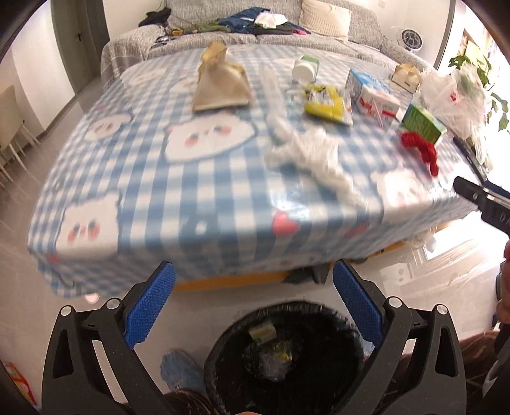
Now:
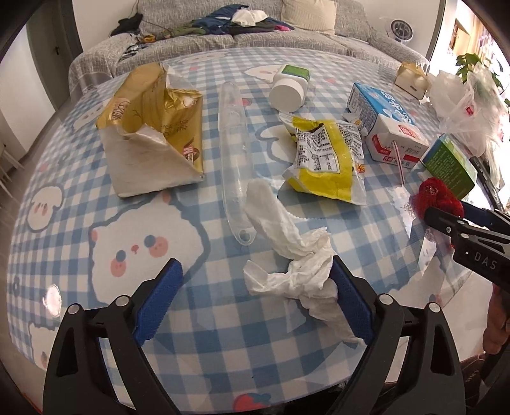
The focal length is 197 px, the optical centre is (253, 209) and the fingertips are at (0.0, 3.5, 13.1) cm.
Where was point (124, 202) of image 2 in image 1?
[196, 114]
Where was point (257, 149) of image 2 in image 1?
[285, 98]
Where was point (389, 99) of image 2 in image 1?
[374, 80]
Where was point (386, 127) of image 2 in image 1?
[366, 90]
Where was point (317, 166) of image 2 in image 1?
[321, 102]
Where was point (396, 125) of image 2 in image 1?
[374, 90]
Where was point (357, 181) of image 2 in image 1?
[346, 113]
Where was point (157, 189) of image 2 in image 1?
[224, 106]
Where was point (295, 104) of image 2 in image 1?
[309, 78]
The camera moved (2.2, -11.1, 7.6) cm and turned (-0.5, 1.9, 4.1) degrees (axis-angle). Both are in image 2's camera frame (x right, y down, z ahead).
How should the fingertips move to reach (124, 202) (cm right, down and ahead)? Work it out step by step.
Match in image 1: (196, 114)
Lens distortion: too large to triangulate
Estimated depth: about 14.2 cm
Right of the camera: about -11.1 cm
Down from the camera: about -0.6 cm
From the fingertips = (right, down, depth) - fingertips = (-11.1, -0.6, 14.2) - (0.0, 3.5, 13.1) = (-11.1, -4.1, 1.1) cm
If I closed now, would that point be between the fingertips? no
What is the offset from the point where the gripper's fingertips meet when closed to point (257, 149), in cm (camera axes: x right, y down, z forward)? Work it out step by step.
Match in image 1: (285, 98)
Lens distortion: too large to triangulate
Estimated depth: about 17.2 cm
Right of the camera: about 0.4 cm
Down from the camera: about -5.4 cm
From the fingertips = (right, down, depth) - fingertips = (0.4, -5.4, 17.2) - (0.0, 3.5, 13.1) = (0.4, -8.9, 4.1) cm
If I closed now, would that point be between the fingertips? no
